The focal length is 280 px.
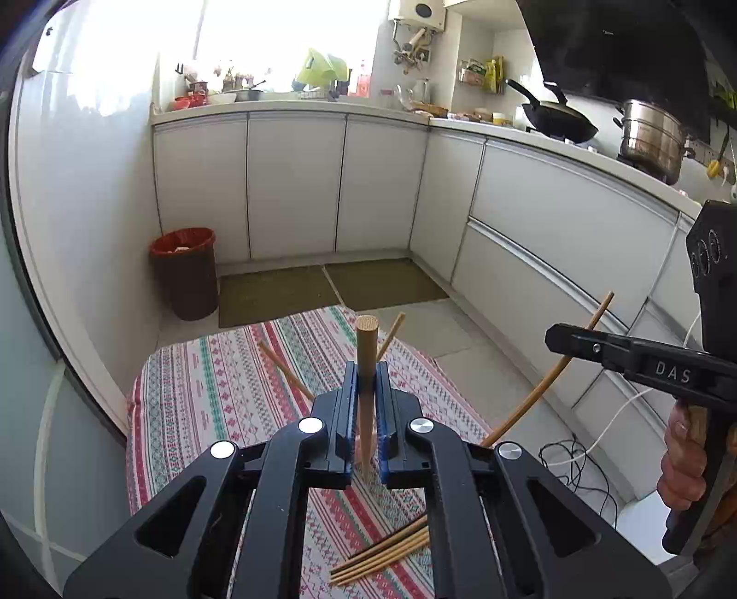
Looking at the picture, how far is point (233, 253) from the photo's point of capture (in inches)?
45.64

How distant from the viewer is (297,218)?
1.18 meters

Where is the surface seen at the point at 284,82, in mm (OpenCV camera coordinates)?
(-487, -1262, 1229)

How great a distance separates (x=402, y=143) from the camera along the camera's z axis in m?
1.15

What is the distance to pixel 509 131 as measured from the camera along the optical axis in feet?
2.39

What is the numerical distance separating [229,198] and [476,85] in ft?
4.81

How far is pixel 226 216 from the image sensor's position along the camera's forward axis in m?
1.05

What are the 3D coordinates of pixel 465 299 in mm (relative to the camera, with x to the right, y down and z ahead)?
(417, -8, 1179)

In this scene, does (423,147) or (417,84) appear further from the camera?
(417,84)

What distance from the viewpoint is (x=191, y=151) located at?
0.83 meters

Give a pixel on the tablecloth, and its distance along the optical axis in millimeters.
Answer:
(207, 392), 439 millimeters

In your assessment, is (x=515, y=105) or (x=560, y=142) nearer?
(x=560, y=142)

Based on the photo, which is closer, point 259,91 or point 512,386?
point 512,386

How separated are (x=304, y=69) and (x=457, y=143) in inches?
33.03

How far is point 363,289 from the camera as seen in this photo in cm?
127.1

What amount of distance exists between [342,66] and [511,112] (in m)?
0.96

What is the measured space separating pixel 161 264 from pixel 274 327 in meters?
0.59

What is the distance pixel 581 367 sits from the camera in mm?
644
